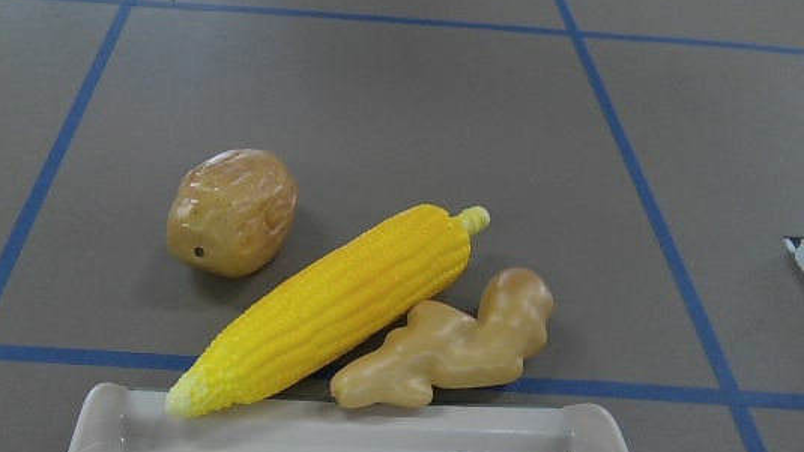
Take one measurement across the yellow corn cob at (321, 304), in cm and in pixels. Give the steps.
True size ≈ 4.3 cm
Edges: (301, 272), (350, 348)
Size in pixels = sqrt((350 - 301)^2 + (348 - 272)^2) = 90 px
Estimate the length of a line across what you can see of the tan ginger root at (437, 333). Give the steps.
True size ≈ 4.6 cm
Edges: (424, 300), (457, 386)
Size in pixels = sqrt((457 - 424)^2 + (386 - 300)^2) = 92 px
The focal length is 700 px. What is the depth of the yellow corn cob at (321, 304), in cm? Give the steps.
Depth = focal length * true size / size in pixels = 700 * 4.3 / 90 = 33.4 cm
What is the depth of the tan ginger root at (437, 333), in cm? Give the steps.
Depth = focal length * true size / size in pixels = 700 * 4.6 / 92 = 35.0 cm
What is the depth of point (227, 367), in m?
0.31
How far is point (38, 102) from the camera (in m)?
0.50
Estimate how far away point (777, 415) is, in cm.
35.4
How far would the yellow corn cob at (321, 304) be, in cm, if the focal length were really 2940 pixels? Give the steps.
Depth = focal length * true size / size in pixels = 2940 * 4.3 / 90 = 140.5 cm
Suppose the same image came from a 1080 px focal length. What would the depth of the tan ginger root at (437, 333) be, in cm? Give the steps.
Depth = focal length * true size / size in pixels = 1080 * 4.6 / 92 = 54.0 cm
